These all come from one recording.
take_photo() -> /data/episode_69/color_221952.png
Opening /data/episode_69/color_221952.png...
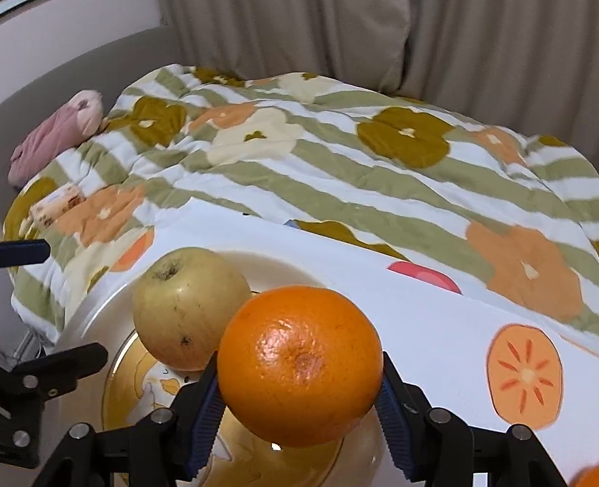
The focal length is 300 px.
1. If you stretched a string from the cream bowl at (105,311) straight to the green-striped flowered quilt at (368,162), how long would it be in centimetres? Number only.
61.1
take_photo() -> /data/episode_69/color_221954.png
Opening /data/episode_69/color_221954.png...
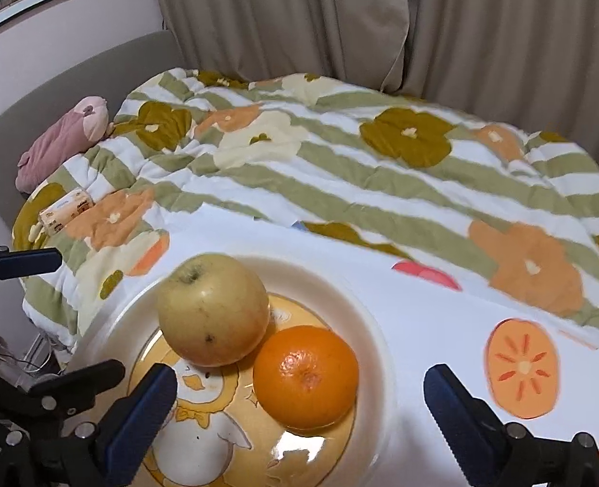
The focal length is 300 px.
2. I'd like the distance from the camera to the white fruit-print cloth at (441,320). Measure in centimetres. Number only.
19.8
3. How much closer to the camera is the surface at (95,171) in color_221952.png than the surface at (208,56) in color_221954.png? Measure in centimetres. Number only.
51.9
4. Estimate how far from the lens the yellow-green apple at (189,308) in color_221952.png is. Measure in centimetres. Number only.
13.0
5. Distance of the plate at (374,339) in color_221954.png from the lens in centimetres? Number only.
15.8
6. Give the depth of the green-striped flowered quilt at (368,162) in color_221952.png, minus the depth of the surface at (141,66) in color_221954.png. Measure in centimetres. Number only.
-32.3
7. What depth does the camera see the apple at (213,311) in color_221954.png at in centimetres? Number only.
14.8
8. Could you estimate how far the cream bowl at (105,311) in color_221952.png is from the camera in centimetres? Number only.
16.6
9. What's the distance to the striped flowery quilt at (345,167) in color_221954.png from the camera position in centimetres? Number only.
64.6
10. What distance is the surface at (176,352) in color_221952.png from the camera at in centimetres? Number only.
13.1
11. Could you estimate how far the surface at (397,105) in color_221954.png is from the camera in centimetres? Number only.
79.0
